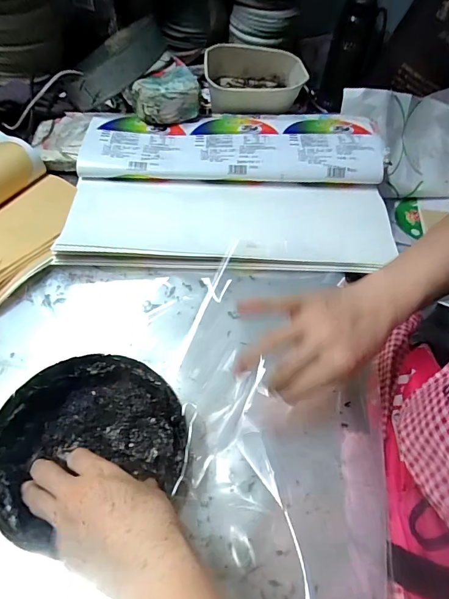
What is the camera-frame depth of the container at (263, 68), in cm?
71.3
